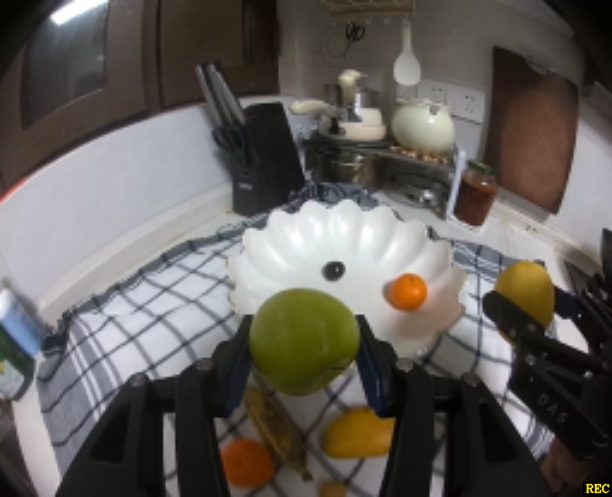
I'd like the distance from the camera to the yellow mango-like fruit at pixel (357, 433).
Roughly 147 millimetres

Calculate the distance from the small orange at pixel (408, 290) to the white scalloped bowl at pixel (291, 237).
Roughly 186 millimetres

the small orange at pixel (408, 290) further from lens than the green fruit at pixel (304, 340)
Yes

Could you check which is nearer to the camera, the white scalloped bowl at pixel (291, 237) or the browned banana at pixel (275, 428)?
The browned banana

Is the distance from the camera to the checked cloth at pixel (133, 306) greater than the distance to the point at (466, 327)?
Yes

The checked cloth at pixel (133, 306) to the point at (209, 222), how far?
Roughly 248 millimetres

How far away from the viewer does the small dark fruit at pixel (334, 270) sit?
Roughly 310 millimetres

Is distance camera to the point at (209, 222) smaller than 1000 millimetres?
Yes

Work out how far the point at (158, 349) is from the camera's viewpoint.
Roughly 238 millimetres

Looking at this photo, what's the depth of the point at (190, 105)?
Roughly 389 millimetres

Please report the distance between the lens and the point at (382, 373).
Roughly 70 millimetres

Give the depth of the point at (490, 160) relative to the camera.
Roughly 425 millimetres

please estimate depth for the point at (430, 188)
Roughly 508 millimetres

